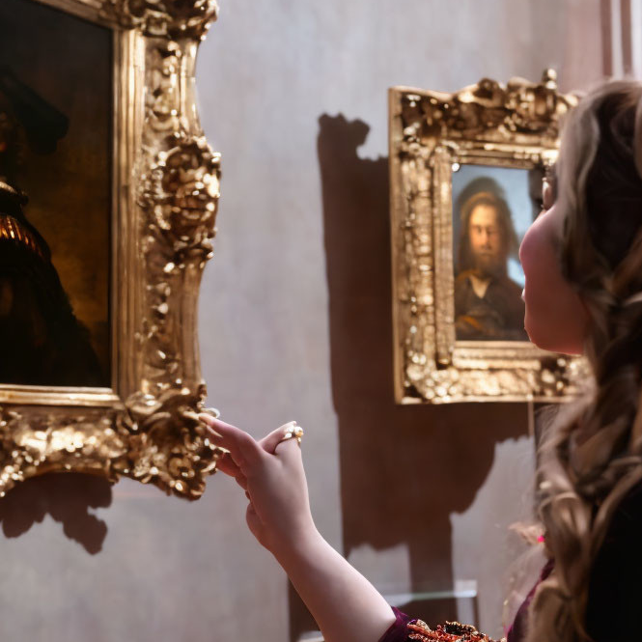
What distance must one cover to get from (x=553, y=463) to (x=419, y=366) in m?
2.43

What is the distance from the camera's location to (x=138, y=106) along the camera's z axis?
3276mm

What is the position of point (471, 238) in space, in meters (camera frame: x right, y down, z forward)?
(0.56, -0.31, 4.15)

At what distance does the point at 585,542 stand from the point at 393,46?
10.4ft

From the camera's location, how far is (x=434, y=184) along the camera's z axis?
4056 mm

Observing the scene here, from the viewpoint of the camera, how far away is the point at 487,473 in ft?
14.1

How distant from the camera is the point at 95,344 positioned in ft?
10.3

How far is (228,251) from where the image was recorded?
3707 mm

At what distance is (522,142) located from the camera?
4288 mm

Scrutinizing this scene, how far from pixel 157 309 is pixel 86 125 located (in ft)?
1.87

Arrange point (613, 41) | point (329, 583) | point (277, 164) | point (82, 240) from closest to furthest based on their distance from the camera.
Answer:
1. point (329, 583)
2. point (82, 240)
3. point (277, 164)
4. point (613, 41)

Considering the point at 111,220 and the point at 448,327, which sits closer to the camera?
the point at 111,220

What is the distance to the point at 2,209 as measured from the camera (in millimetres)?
2938

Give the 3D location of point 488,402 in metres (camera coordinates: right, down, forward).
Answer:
(0.65, 0.31, 4.29)

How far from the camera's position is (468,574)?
4.24 m

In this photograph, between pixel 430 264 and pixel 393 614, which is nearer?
pixel 393 614

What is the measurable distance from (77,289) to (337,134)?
133cm

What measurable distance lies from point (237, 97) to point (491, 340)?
4.28ft

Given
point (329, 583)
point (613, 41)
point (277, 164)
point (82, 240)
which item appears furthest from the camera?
point (613, 41)

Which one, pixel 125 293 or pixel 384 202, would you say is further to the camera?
pixel 384 202

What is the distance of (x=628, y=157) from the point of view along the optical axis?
4.99 ft

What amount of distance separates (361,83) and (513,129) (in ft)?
2.04

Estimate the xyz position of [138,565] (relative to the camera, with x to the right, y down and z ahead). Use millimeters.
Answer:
(-554, 741, 3363)
